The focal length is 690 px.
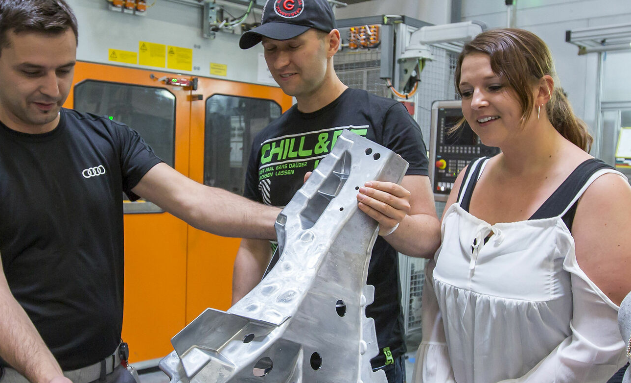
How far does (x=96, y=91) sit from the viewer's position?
11.9 feet

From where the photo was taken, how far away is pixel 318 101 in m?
1.74

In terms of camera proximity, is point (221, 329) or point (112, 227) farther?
point (112, 227)

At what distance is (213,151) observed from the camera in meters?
4.30

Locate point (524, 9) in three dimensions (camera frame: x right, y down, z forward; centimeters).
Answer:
(148, -129, 520)

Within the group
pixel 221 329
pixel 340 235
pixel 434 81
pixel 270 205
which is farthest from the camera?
pixel 434 81

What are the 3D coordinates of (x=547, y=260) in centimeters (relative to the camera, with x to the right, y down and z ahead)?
(39, 12, 118)

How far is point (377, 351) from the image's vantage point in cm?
103

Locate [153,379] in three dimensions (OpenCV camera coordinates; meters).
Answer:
(-0.97, 1.13, 3.96)

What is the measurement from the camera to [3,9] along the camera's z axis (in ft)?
4.61

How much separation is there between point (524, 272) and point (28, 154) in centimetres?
104

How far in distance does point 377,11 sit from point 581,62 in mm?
1814

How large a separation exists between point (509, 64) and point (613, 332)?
50cm

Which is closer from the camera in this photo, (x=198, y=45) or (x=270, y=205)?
(x=270, y=205)

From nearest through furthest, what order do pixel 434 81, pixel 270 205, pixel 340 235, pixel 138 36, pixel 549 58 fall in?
pixel 340 235
pixel 549 58
pixel 270 205
pixel 138 36
pixel 434 81

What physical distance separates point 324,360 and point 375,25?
347 centimetres

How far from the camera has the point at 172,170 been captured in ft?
5.41

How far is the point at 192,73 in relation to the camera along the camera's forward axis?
4076 millimetres

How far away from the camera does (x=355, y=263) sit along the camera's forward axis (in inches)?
44.8

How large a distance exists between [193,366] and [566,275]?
666 mm

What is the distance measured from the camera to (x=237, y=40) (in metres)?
4.39

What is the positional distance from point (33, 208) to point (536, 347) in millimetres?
1035

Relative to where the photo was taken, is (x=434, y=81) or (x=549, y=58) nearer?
(x=549, y=58)
